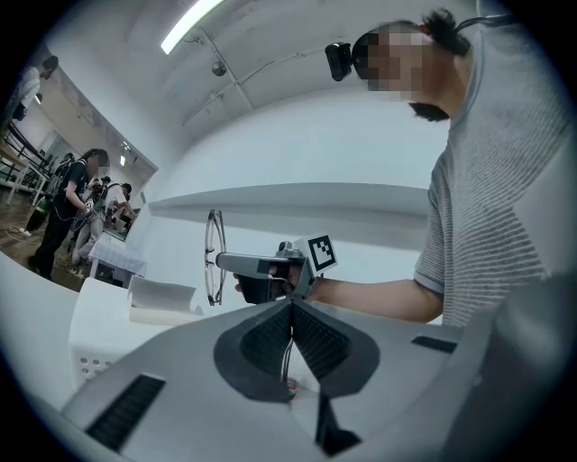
Query: Nearer to camera: pixel x=175, y=195, or pixel x=308, y=245?
Result: When pixel x=175, y=195 and pixel x=308, y=245 are compared by distance to the camera, the closer is pixel x=308, y=245.
Query: I want to know how far pixel x=197, y=137 is from the camera.
Result: Pixel x=197, y=137 sits 83.9 inches from the camera.
Query: camera to pixel x=251, y=241 distance pls
Result: Pixel x=251, y=241 is at a depth of 26.2 inches.
Query: Where along the depth axis is pixel x=197, y=142, counting from the camera?
Result: Pixel x=197, y=142 has a depth from the camera of 79.0 inches.
Query: How far from the camera would you say pixel x=392, y=180 is?
Result: From the lens, pixel x=392, y=180 is about 14.4 inches away.
Query: What's the depth of pixel x=174, y=229 in this frame?
Result: From the viewpoint of this photo, pixel x=174, y=229 is 42.6 inches away.
Query: For the log: distance between pixel x=392, y=180 and pixel x=197, y=142?
Result: The real-world distance between pixel x=392, y=180 and pixel x=197, y=142 is approximately 118.7 inches.
